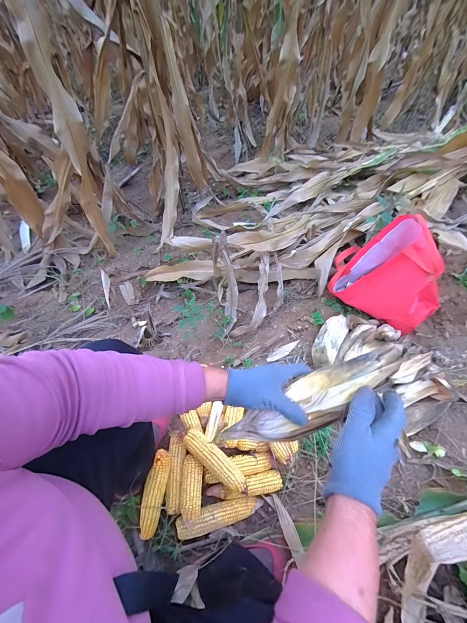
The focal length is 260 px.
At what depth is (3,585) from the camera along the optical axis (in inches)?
6.73

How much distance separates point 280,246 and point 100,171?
3.462 ft

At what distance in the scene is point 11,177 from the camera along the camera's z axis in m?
1.119

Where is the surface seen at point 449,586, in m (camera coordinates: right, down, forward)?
(0.412, 0.524, 0.503)

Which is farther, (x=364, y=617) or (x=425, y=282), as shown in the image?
(x=425, y=282)

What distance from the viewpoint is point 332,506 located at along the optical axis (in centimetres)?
26.1

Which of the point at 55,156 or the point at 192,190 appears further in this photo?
the point at 55,156

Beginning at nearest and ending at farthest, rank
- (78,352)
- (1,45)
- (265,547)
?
(78,352) → (265,547) → (1,45)

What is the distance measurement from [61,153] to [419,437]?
2.555 meters

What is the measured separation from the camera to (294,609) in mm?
230

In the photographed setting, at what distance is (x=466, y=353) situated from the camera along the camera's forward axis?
94.2cm

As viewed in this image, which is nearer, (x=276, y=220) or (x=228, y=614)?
(x=228, y=614)

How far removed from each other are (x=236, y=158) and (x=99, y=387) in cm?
272.7

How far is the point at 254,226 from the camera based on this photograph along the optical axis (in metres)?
1.380

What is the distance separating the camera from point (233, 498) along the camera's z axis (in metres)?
0.663

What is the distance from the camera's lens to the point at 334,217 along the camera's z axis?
126.9cm

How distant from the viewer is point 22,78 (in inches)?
65.82

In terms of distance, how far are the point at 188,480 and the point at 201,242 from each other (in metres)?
0.703

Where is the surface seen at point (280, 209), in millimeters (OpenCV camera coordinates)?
(243, -534, 1374)

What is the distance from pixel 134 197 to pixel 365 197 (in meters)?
1.873

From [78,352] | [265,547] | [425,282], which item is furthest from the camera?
[425,282]

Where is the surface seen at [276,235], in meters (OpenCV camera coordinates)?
(0.182, -0.320, 1.107)

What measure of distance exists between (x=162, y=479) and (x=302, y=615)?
49.0cm
